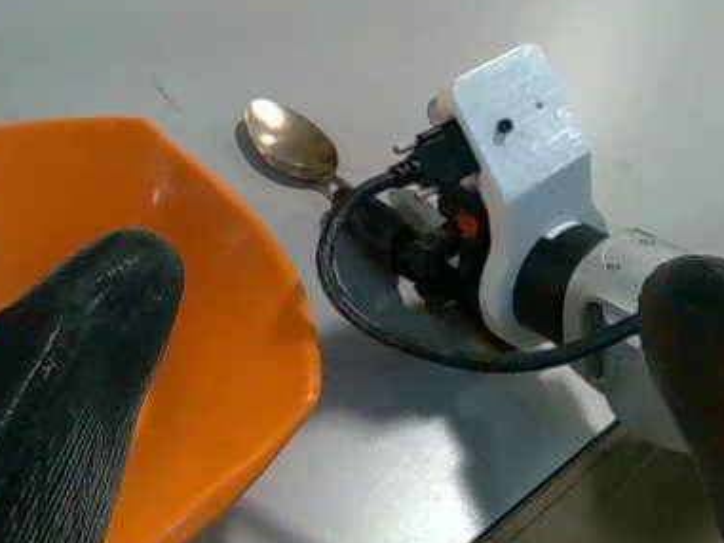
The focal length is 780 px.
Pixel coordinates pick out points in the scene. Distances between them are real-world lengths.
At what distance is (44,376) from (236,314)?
0.203 metres

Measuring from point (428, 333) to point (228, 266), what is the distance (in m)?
0.093

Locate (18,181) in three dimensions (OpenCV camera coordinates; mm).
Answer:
(-130, -34, 288)

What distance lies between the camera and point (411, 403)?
302 mm

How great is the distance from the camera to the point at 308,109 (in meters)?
0.426

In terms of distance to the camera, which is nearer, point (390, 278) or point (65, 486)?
point (65, 486)

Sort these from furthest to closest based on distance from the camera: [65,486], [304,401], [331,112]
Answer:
[331,112]
[304,401]
[65,486]

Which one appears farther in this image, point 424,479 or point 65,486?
point 424,479

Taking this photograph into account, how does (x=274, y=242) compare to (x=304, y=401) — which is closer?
(x=304, y=401)

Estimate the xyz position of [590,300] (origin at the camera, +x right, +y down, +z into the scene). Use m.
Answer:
(0.076, 0.010, 0.260)

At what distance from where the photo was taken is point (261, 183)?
1.228 ft

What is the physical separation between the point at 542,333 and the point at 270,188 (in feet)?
0.504

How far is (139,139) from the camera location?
29.7 centimetres

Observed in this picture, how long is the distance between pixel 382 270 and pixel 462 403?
0.071m

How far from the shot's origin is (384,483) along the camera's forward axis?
0.278 metres

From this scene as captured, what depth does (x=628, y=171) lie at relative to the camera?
1.428 feet

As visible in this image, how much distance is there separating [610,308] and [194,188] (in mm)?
155

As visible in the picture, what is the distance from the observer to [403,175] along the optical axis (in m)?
0.268

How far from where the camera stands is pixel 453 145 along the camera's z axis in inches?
10.27

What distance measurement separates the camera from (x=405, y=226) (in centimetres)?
32.3

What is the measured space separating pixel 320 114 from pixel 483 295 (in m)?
0.178

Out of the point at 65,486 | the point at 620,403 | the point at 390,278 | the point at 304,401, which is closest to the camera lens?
the point at 65,486

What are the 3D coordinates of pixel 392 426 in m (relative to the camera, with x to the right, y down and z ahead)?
(0.011, 0.058, 0.294)
